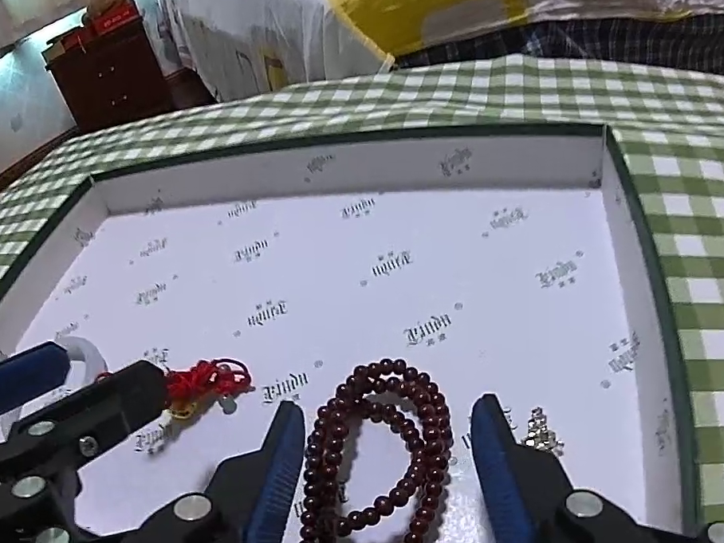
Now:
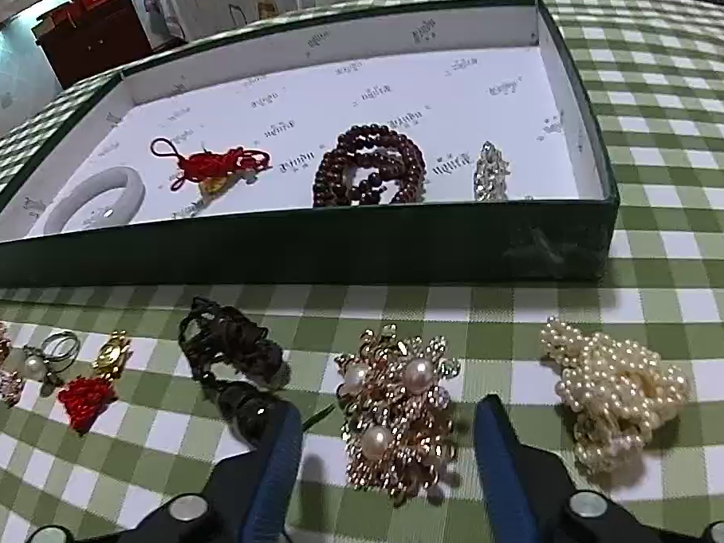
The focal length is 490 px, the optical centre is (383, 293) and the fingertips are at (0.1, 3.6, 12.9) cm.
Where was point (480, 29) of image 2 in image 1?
[528, 163]
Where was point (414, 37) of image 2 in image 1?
[442, 168]
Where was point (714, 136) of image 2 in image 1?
out of view
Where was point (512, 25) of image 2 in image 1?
[569, 160]
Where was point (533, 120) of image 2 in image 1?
[597, 345]
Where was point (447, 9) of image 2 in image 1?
[487, 135]
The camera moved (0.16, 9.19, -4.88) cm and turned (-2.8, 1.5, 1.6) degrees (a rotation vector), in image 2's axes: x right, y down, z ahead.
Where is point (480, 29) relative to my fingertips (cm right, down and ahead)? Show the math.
Match in image 1: (528, 163)
Lens distortion: too large to triangulate
Depth ≈ 27.7 cm
Right of the camera ≈ 6.2 cm
Down from the camera ≈ -17.0 cm
From the fingertips = (right, down, depth) - fingertips = (6.2, -17.0, 27.7) - (0.1, 3.6, 12.9) = (6.1, -20.6, 14.8) cm
Between the fingers? no
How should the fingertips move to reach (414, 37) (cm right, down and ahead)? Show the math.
Match in image 1: (442, 168)
Lens distortion: too large to triangulate
Depth ≈ 29.0 cm
Right of the camera ≈ 2.0 cm
Down from the camera ≈ -16.9 cm
From the fingertips = (right, down, depth) - fingertips = (2.0, -16.9, 29.0) - (0.1, 3.6, 12.9) = (1.9, -20.5, 16.1) cm
Between the fingers? no
